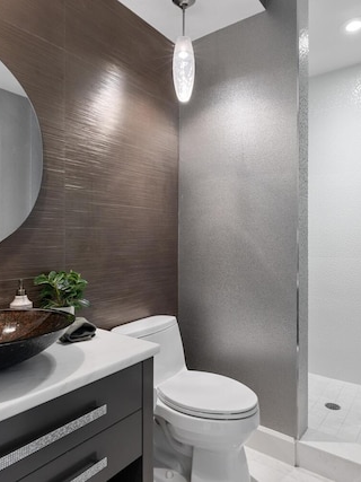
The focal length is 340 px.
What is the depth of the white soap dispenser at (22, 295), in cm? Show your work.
Edge pixels: (21, 278), (21, 309)
True span ≈ 10.9 cm
Span in the image = 309 - 278 = 31 px
Distance = focal length · true span / span in the image = 340 · 10.9 / 31 = 119.5 cm
